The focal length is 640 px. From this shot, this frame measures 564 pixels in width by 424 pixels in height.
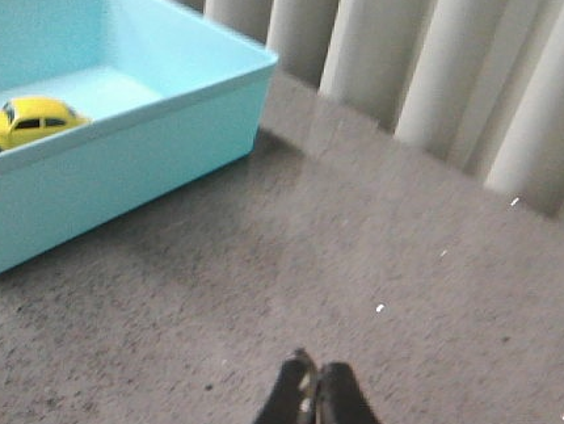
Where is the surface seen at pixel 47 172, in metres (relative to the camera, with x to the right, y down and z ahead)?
(-0.155, -0.026, 0.440)

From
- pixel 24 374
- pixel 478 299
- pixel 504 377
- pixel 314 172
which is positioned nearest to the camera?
pixel 24 374

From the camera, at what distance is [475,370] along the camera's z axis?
0.46 m

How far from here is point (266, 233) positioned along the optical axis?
55.5 centimetres

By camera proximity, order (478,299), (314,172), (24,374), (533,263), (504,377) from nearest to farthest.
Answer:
(24,374) → (504,377) → (478,299) → (533,263) → (314,172)

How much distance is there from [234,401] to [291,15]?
53.7 centimetres

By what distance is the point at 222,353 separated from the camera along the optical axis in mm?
436

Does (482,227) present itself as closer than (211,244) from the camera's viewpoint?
No

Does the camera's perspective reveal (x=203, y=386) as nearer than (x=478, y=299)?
Yes

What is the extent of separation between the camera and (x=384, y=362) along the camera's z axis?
0.45 meters

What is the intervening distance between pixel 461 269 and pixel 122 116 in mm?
309

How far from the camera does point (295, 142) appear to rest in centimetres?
69.2

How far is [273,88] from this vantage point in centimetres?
79.0

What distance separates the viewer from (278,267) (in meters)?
0.52

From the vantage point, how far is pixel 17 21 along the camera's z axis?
2.090ft

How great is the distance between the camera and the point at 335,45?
762 mm

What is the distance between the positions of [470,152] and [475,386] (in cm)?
35.4

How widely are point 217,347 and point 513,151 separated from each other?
1.324 feet

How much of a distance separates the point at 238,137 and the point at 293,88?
0.21m

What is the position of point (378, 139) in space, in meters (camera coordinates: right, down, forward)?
(0.110, -0.083, 0.732)

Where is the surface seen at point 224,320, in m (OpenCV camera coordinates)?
(-0.041, 0.078, 0.461)

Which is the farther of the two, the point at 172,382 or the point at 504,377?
the point at 504,377

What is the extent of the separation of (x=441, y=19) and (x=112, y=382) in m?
0.49
